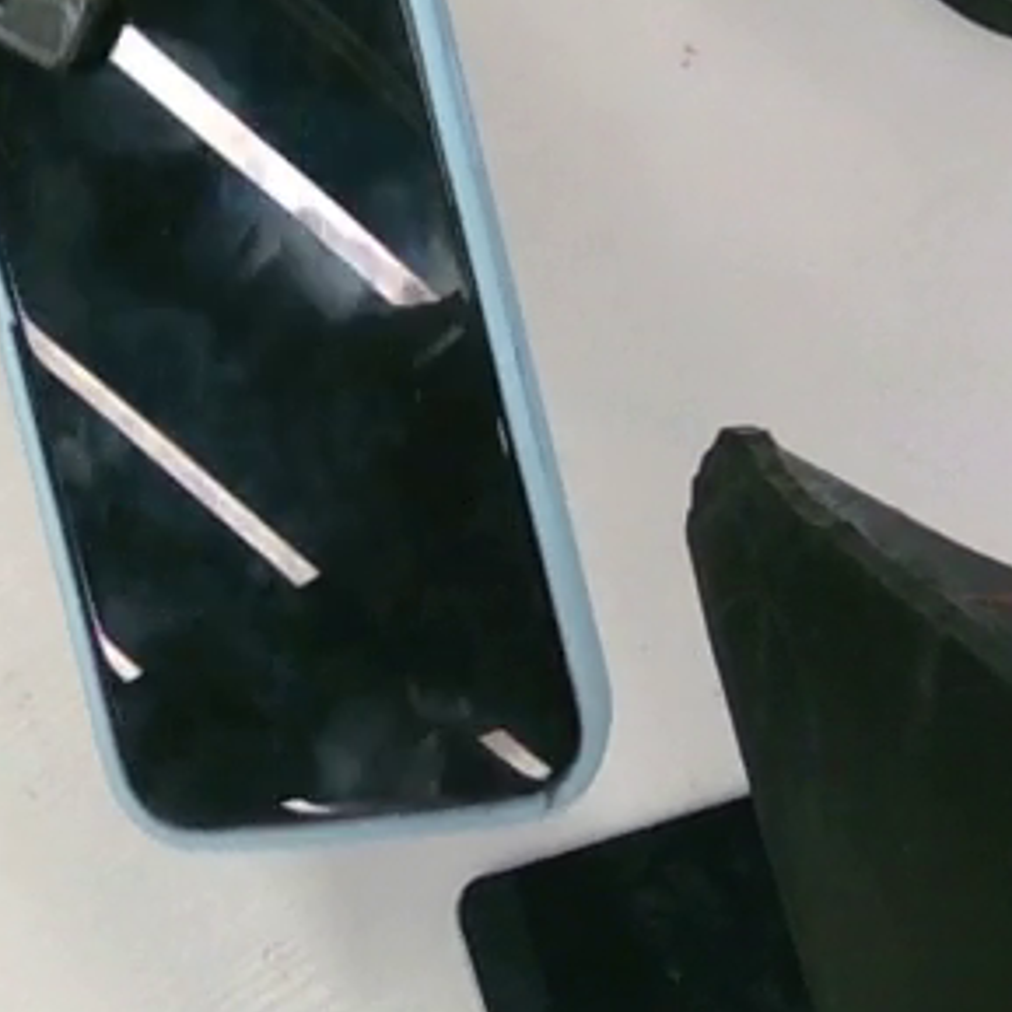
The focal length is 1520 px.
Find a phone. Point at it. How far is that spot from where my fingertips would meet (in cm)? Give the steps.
Where the fingertips would meet: at (274, 471), depth ≈ 14.9 cm
Phone: at (229, 197), depth ≈ 21.2 cm
Ahead = object depth − fingertip depth = 21.2 − 14.9 = 6.3 cm
Right of the fingertips ≈ -0.7 cm
Down from the fingertips ≈ -3.1 cm
Distance = √(ahead² + right² + down²) = √(6.3² + (-0.7)² + (-3.1)²) = 7.1 cm
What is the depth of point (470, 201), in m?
0.202
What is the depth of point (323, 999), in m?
0.426
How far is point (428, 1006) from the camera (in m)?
0.422
